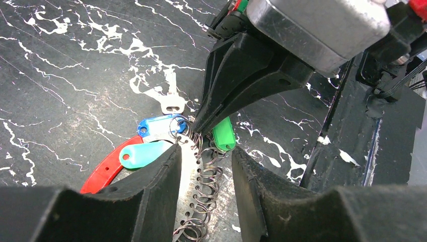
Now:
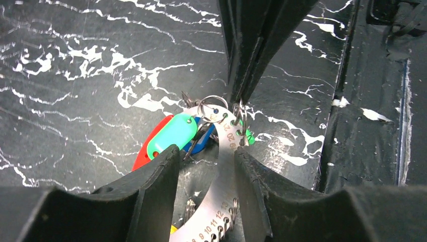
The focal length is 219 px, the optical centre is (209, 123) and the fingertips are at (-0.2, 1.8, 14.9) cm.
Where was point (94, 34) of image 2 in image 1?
[118, 13]
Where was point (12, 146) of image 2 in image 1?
[7, 100]
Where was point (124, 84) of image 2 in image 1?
[139, 71]
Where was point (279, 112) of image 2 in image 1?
[273, 135]
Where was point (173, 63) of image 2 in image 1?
[190, 65]
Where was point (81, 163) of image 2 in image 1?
[79, 135]
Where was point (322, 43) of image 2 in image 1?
[319, 85]
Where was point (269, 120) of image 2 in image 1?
[264, 140]
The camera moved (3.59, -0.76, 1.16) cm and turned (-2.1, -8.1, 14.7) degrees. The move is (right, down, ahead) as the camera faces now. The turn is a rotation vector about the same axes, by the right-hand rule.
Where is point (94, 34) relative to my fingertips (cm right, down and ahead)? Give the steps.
Match in image 1: (118, 13)
Lens distortion: small
Without the rotation = (118, 13) rotated by (2.1, 8.1, -14.7) degrees = (127, 31)
Shift in x = 127 - 94 = 33 px
Pixels from centre = 127 - 209 = -82 px
Depth = (focal length * move right - pixels from centre * move ahead) / shift = (219 * 3.59 - (-82) * 1.16) / 33 = (786.21 - (-95.12)) / 33 = 881.33 / 33 = 26.7 cm
Right of the camera: about -14.3 cm
Down from the camera: about -11.0 cm
Offset = (right, down, depth) - fingertips = (-14.3, -11.0, 26.7) - (-0.2, 1.8, 14.9) = (-14.1, -12.8, 11.8) cm
Would closing now pinch that exact spot? no
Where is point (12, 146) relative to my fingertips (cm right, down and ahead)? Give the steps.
Match in image 1: (7, 100)
Lens distortion: small
Without the rotation = (7, 100) rotated by (2.1, 8.1, -14.7) degrees = (57, 138)
Shift in x = 57 - 12 = 45 px
Pixels from centre = 57 - 209 = -152 px
Depth = (focal length * move right - pixels from centre * move ahead) / shift = (219 * 3.59 - (-152) * 1.16) / 45 = (786.21 - (-176.32)) / 45 = 962.53 / 45 = 21.4 cm
Right of the camera: about -19.6 cm
Down from the camera: about 2.4 cm
Offset = (right, down, depth) - fingertips = (-19.6, 2.4, 21.4) - (-0.2, 1.8, 14.9) = (-19.4, 0.6, 6.5) cm
Would closing now pinch that exact spot? no
